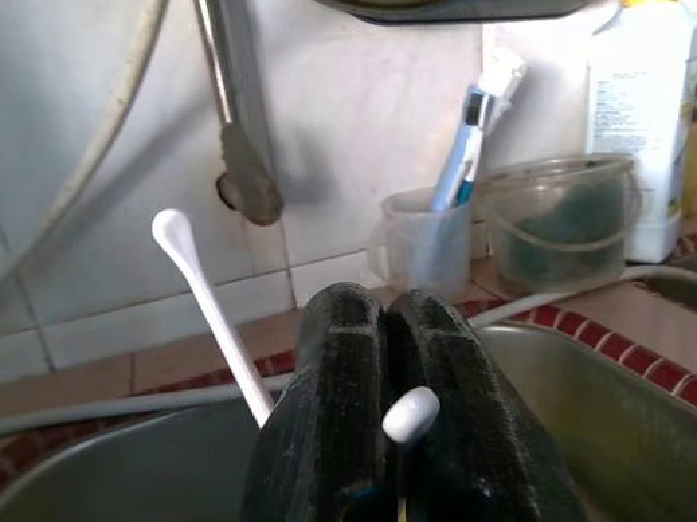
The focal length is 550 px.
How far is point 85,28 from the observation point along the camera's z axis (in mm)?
344

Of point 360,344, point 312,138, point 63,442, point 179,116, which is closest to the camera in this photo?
point 360,344

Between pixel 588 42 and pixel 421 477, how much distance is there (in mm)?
472

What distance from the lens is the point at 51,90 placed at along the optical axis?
13.63 inches

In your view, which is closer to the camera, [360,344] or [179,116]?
[360,344]

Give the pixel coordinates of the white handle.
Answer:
(207, 309)

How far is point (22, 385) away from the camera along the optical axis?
37.8cm

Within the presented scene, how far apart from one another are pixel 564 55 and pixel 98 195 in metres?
0.406

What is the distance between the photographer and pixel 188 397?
0.348 metres

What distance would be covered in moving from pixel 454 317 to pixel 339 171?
362mm

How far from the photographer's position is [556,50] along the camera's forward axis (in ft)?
1.570

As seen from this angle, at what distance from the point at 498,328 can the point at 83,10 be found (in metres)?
0.358

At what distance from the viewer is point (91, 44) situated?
347mm

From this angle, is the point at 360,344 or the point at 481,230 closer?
the point at 360,344

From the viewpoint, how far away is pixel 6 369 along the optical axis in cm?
38.2

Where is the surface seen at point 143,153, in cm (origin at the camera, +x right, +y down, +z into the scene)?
(-14.4, -7.5, 37.6)

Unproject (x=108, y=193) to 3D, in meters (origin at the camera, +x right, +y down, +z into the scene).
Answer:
(-0.168, -0.047, 0.375)

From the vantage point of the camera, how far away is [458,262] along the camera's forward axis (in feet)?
1.398
